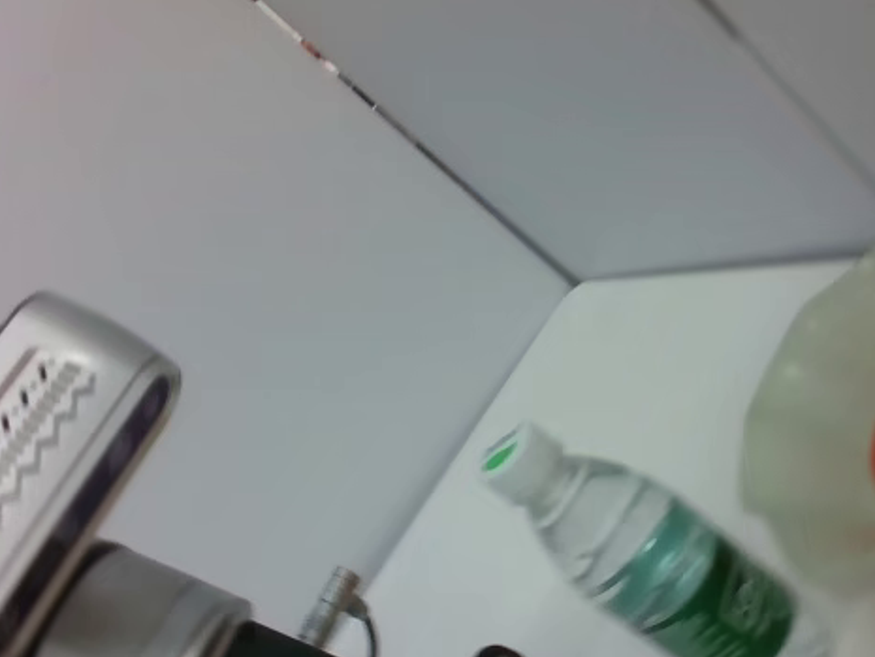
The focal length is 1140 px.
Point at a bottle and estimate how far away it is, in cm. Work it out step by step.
Location: (638, 552)
Edge pixels: (617, 615), (691, 511)
Apparent size = sqrt((691 - 617)**2 + (615 - 511)**2) = 128 px
Real size ~ 5.4 cm
Depth = focal length * real size / apparent size = 1140 * 5.4 / 128 = 48.1 cm
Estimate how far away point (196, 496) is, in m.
0.883
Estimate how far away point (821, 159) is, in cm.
62.6
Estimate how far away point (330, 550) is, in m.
0.935
